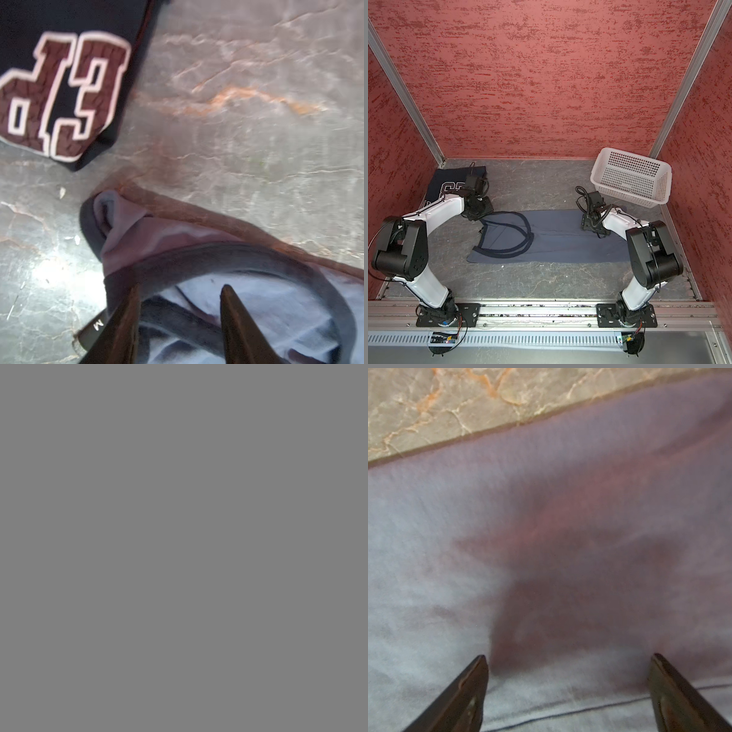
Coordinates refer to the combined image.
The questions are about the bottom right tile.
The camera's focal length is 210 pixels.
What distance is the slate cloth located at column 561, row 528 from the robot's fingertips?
5.9 cm
